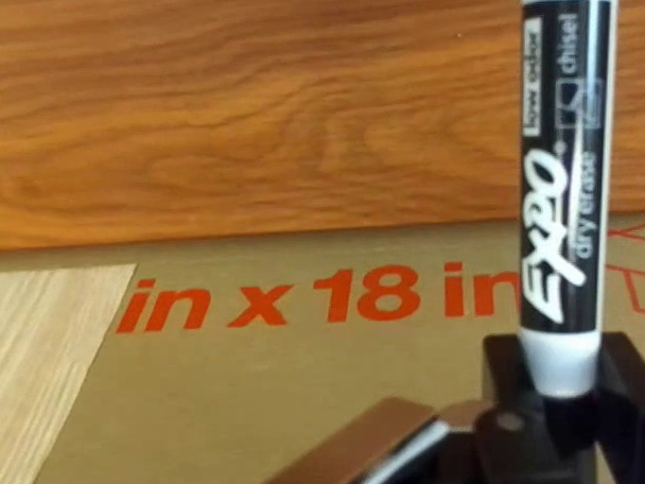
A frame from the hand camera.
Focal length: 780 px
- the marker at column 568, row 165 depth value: 13.5 cm.
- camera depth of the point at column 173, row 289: 31.1 cm.
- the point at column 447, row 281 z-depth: 28.3 cm.
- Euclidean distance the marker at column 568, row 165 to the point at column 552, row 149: 0.4 cm.
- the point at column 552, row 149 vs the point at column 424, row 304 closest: The point at column 552, row 149.
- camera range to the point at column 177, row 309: 30.1 cm.
